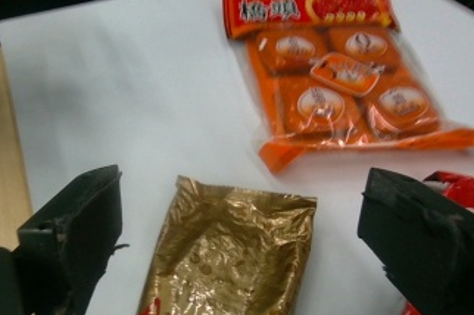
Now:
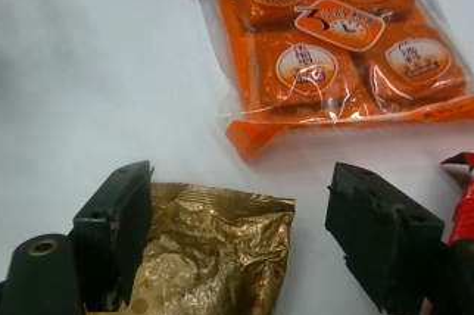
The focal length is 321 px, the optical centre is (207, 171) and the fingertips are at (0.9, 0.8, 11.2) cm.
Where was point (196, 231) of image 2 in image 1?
[241, 222]
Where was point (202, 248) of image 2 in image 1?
[247, 233]
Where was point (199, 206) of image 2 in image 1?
[242, 204]
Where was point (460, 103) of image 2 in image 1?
[435, 136]
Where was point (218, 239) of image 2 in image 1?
[258, 227]
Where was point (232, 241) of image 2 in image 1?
[269, 229]
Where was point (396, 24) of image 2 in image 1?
[387, 75]
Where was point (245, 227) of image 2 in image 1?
[278, 219]
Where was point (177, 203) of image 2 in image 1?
[225, 202]
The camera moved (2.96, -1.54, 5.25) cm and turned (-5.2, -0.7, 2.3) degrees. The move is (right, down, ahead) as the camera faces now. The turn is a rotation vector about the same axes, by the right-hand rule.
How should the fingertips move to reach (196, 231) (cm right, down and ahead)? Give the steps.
Match in image 1: (241, 222)
Lens distortion: small
Without the rotation = (241, 222) rotated by (5.2, 0.7, -2.3) degrees = (246, 191)
Parallax in x = 246 - 196 = 50 px
Pixels from centre = 246 - 207 = 39 px
Depth = (focal length * move right - pixels from centre * move ahead) / parallax = (321 * 2.96 - 39 * 5.25) / 50 = (950.16 - 204.75) / 50 = 745.41 / 50 = 14.9 cm
Right of the camera = (x - centre x) * depth / focal length = (196 - 207) * 14.9 / 321 = -0.5 cm
Down from the camera = (y - centre y) * depth / focal length = (231 - 171) * 14.9 / 321 = 2.8 cm
Offset = (right, down, depth) - fingertips = (-0.5, 2.8, 14.9) - (0.9, 0.8, 11.2) = (-1.4, 2.0, 3.7) cm
Is that point where the fingertips would close? no
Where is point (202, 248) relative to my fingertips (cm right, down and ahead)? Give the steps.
Match in image 1: (247, 233)
Lens distortion: small
Without the rotation = (247, 233) rotated by (5.2, 0.7, -2.3) degrees = (252, 202)
Parallax in x = 252 - 202 = 50 px
Pixels from centre = 252 - 207 = 45 px
Depth = (focal length * move right - pixels from centre * move ahead) / parallax = (321 * 2.96 - 45 * 5.25) / 50 = (950.16 - 236.25) / 50 = 713.91 / 50 = 14.3 cm
Right of the camera = (x - centre x) * depth / focal length = (202 - 207) * 14.3 / 321 = -0.2 cm
Down from the camera = (y - centre y) * depth / focal length = (248 - 171) * 14.3 / 321 = 3.4 cm
Offset = (right, down, depth) - fingertips = (-0.2, 3.4, 14.3) - (0.9, 0.8, 11.2) = (-1.1, 2.6, 3.1) cm
Is that point where the fingertips would close? no
